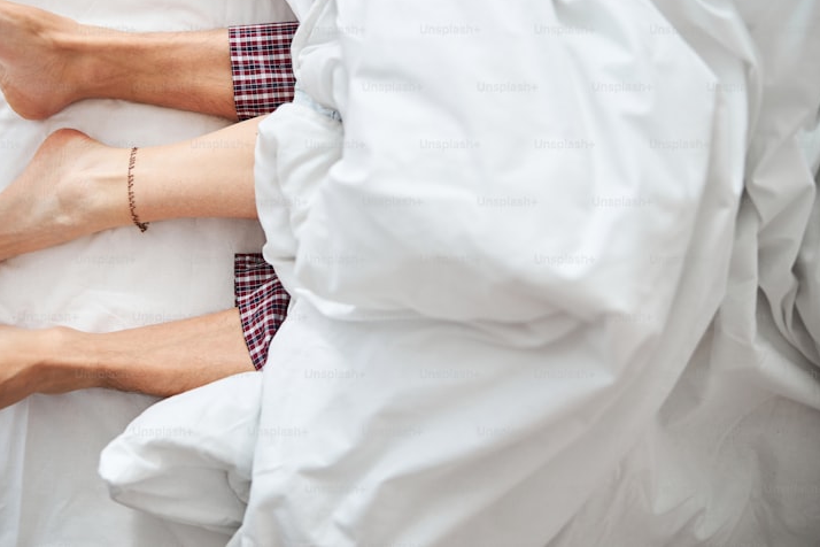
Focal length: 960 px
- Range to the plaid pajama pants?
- roughly 43.8 inches
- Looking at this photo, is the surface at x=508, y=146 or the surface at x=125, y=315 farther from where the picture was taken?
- the surface at x=125, y=315
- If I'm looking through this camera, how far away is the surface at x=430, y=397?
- roughly 34.4 inches
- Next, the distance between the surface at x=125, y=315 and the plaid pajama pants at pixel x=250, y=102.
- roughly 11.1 inches
